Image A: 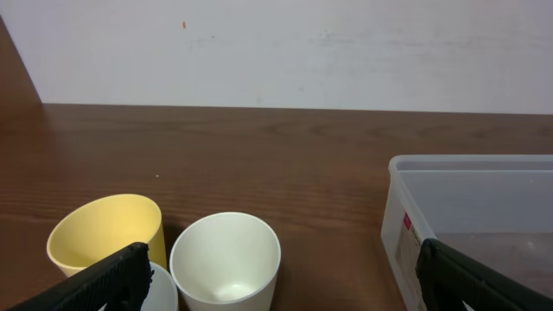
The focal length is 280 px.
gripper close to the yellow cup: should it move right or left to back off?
Right

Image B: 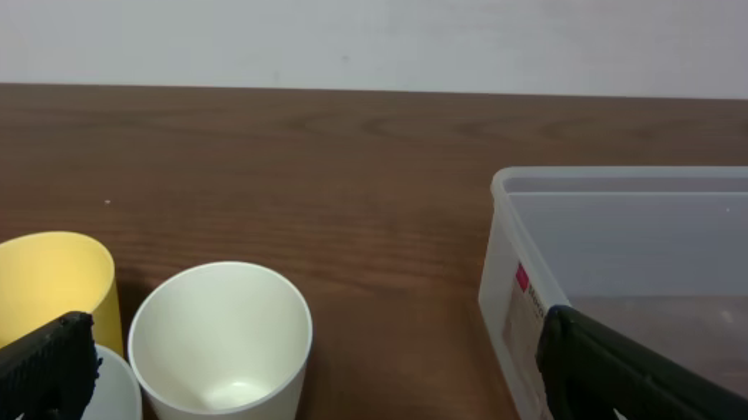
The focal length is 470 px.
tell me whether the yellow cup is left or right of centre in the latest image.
Left

